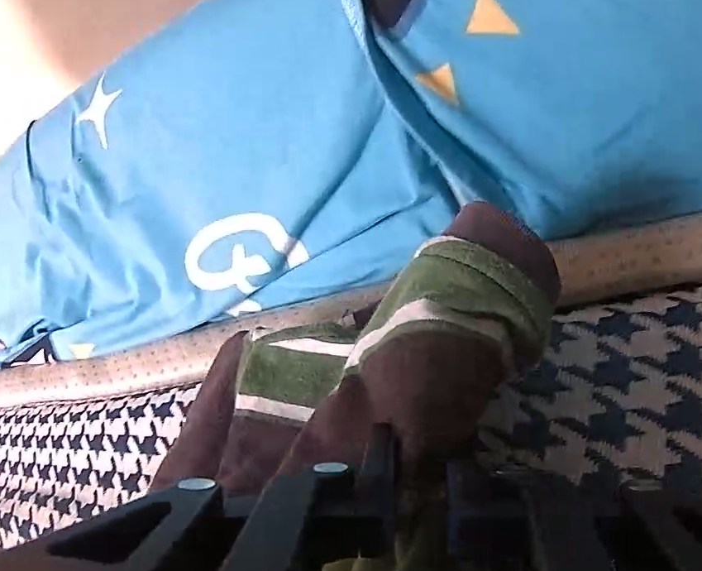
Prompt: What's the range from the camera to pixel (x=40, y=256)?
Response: 40.5 cm

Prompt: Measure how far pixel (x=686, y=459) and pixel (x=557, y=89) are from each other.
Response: 14.7 cm

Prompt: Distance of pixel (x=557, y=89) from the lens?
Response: 22.4 cm

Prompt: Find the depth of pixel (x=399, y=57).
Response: 24.3 cm

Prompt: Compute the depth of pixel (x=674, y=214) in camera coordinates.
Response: 21.9 cm

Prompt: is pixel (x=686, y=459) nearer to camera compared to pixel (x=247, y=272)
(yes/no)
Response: Yes

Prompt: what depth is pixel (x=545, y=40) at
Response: 21.9 cm

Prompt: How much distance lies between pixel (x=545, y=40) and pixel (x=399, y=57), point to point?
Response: 6.0 cm

